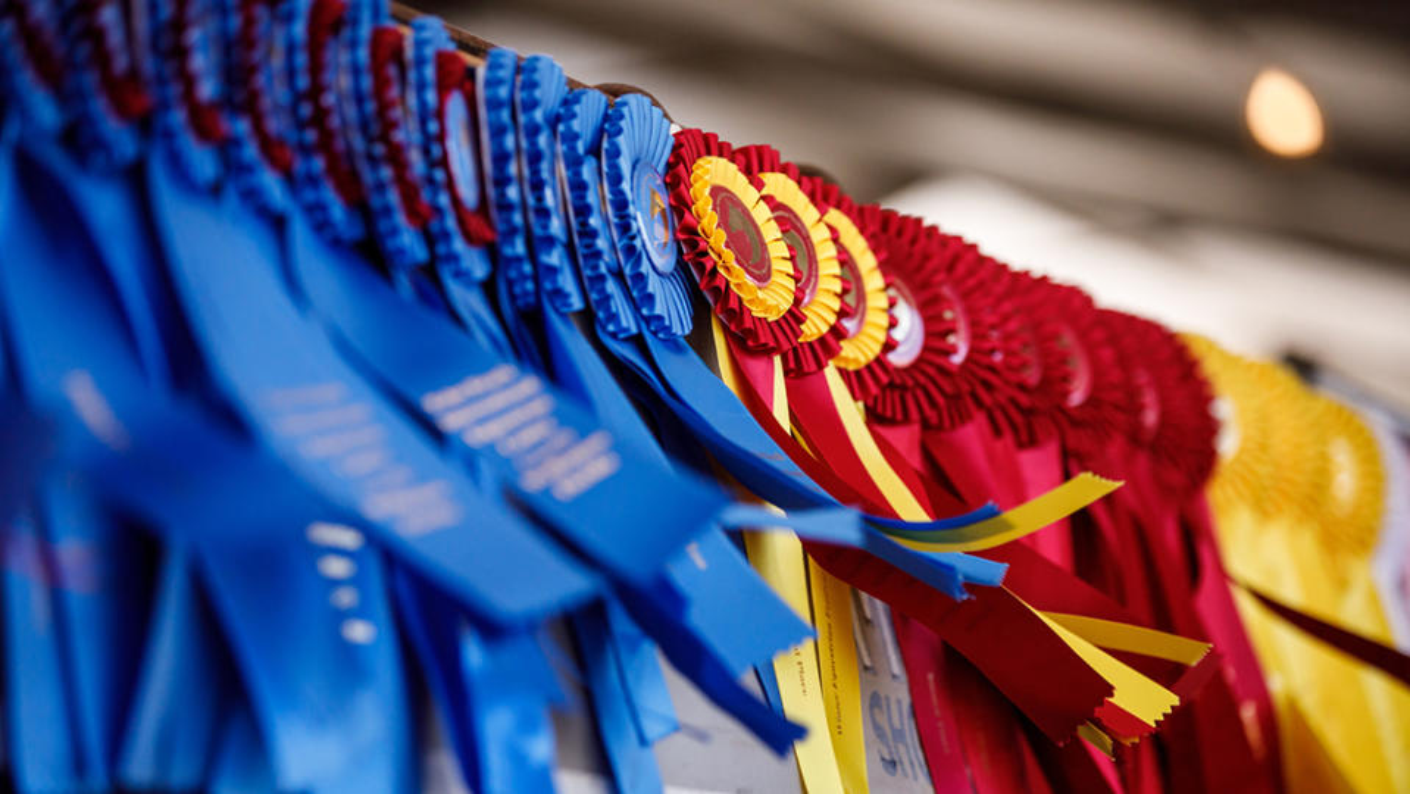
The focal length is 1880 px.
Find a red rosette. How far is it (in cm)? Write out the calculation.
Pixel: (804, 256)
Endpoints: (772, 147), (825, 365)
Size in the image = √((825 - 772)² + (365 - 147)²) = 224 px
True size ≈ 10.2 cm
Depth = focal length · true size / size in the image = 1880 · 10.2 / 224 = 85.6 cm
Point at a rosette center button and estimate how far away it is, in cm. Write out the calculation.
Pixel: (653, 218)
Endpoints: (643, 162), (665, 274)
Size in the image = √((665 - 643)² + (274 - 162)²) = 114 px
True size ≈ 4.7 cm
Depth = focal length · true size / size in the image = 1880 · 4.7 / 114 = 77.5 cm
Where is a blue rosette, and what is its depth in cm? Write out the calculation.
Pixel: (447, 152)
Endpoints: (427, 16), (471, 278)
Size in the image = √((471 - 427)² + (278 - 16)²) = 266 px
True size ≈ 9.9 cm
Depth = focal length · true size / size in the image = 1880 · 9.9 / 266 = 70.0 cm
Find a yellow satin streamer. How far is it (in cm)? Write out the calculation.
Pixel: (1021, 516)
Endpoints: (906, 546), (1121, 484)
Size in the image = √((1121 - 906)² + (546 - 484)²) = 224 px
True size ≈ 9.1 cm
Depth = focal length · true size / size in the image = 1880 · 9.1 / 224 = 76.4 cm
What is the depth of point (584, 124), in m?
0.750
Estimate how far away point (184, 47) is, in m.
0.622
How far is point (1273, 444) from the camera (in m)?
1.194
